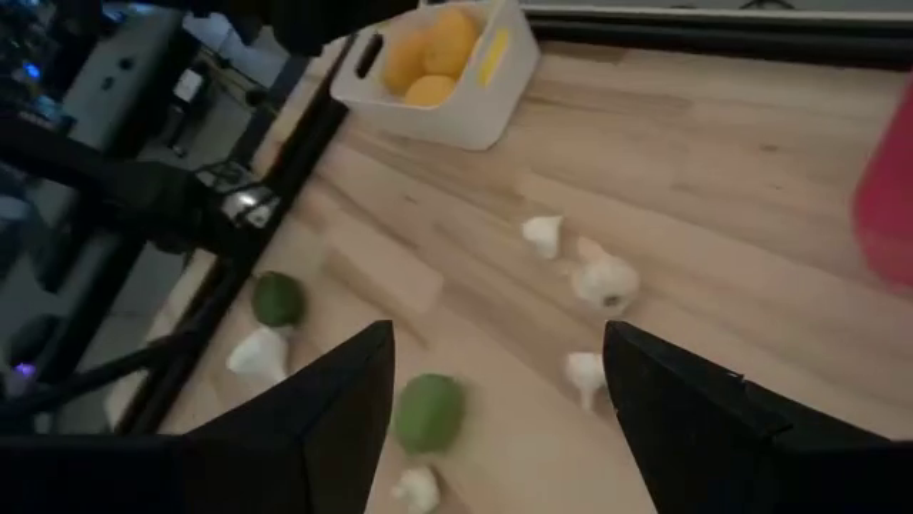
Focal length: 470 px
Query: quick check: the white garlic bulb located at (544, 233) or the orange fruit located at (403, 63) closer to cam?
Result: white garlic bulb
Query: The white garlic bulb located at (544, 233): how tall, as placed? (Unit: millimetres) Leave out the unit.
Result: 23
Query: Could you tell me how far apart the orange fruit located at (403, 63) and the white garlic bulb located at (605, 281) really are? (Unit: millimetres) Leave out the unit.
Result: 337
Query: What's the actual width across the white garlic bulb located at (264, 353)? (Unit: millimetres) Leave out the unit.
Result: 51
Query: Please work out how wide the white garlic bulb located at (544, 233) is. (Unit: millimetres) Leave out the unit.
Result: 27
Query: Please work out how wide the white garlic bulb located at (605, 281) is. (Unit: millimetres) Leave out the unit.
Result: 39
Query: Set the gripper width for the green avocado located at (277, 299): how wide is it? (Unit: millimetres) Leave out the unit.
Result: 55
